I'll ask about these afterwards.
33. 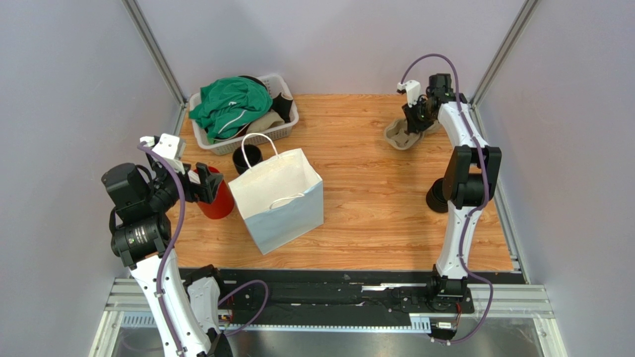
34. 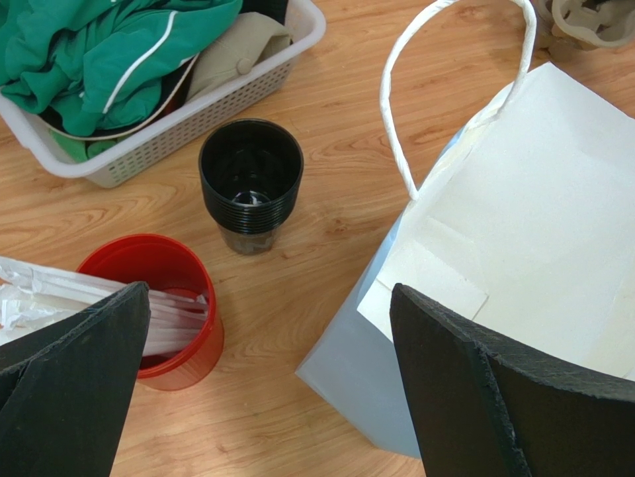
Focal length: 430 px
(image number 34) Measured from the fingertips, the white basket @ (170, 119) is 32.4 cm away.
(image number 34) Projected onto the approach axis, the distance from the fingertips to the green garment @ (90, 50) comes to 31.6 cm.
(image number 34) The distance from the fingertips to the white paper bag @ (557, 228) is 29.7 cm.
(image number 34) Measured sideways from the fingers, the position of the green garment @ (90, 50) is 17.3 cm to the left.
